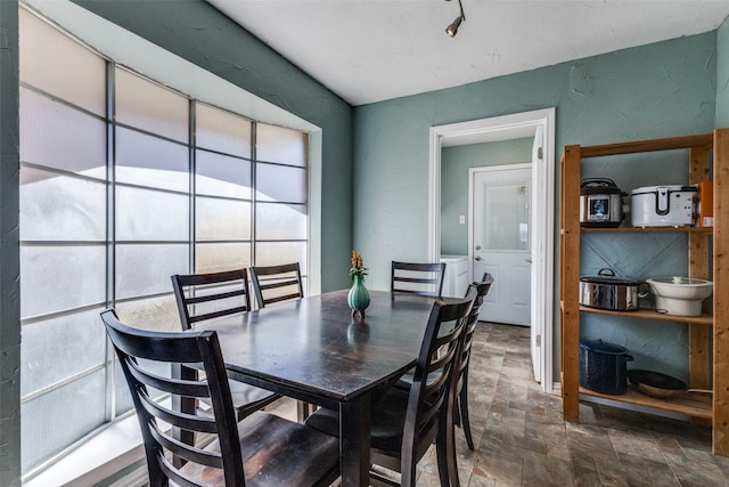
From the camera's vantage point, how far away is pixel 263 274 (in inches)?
80.2

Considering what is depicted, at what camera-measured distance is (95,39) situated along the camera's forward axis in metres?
1.54

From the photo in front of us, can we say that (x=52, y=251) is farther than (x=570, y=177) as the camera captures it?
No

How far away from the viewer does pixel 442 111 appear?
117 inches

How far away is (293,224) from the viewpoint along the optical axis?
2.99 meters

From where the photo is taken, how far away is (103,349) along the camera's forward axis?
1.67 metres

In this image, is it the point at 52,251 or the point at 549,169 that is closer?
the point at 52,251

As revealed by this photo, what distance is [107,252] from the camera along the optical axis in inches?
66.2

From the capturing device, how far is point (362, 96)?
10.3 ft

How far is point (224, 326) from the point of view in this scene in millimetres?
1434

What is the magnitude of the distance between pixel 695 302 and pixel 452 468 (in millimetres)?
1820

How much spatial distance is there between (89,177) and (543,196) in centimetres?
291

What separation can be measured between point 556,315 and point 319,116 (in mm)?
2592

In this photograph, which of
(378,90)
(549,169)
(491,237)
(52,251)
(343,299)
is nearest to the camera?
(52,251)

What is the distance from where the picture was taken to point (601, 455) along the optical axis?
5.75ft

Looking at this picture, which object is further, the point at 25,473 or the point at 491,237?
the point at 491,237

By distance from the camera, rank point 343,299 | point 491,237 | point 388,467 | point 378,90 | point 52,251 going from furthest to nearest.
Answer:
point 491,237
point 378,90
point 343,299
point 52,251
point 388,467

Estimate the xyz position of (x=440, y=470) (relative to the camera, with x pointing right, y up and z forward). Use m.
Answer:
(0.30, -0.91, 1.29)

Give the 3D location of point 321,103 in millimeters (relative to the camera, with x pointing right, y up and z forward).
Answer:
(-391, 1283, 2953)

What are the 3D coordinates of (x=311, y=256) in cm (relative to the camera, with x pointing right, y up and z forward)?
(-50, -12, 307)

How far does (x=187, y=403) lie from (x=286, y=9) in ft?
6.97

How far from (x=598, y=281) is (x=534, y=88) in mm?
1567

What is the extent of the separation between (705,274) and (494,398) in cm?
159
